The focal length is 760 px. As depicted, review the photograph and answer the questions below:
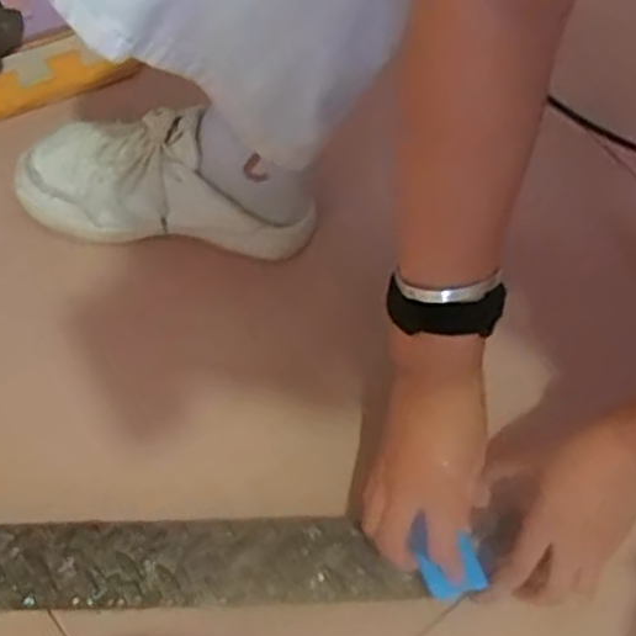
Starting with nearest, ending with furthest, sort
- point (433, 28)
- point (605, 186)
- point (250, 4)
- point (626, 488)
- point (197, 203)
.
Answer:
point (433, 28) → point (250, 4) → point (626, 488) → point (197, 203) → point (605, 186)

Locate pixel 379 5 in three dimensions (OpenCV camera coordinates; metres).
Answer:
(0.030, -0.166, 0.431)

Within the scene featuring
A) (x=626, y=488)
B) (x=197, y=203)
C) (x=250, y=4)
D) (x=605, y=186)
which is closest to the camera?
(x=250, y=4)

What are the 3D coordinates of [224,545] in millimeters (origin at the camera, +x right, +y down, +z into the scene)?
(-65, 157, 511)

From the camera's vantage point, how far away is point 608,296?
2.188 ft

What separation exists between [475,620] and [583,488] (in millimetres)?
130

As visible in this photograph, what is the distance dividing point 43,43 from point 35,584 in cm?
45.6

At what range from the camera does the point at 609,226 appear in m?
0.671

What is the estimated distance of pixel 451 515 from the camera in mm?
487

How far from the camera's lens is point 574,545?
50.2cm

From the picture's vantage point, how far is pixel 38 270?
0.626 meters

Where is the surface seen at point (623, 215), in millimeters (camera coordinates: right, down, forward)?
(245, -81, 668)

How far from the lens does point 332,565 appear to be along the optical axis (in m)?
0.517

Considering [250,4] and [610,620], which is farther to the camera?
[610,620]

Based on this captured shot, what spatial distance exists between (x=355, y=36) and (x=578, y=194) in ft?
0.976

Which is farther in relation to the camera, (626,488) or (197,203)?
(197,203)

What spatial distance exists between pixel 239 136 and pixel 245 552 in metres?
0.282

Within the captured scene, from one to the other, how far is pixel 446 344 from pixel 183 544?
22.1 cm

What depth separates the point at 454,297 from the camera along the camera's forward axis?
441 mm

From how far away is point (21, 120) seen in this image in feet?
2.100

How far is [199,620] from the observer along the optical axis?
0.522 meters

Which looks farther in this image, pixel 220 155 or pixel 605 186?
pixel 605 186

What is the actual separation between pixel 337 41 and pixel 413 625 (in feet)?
1.281
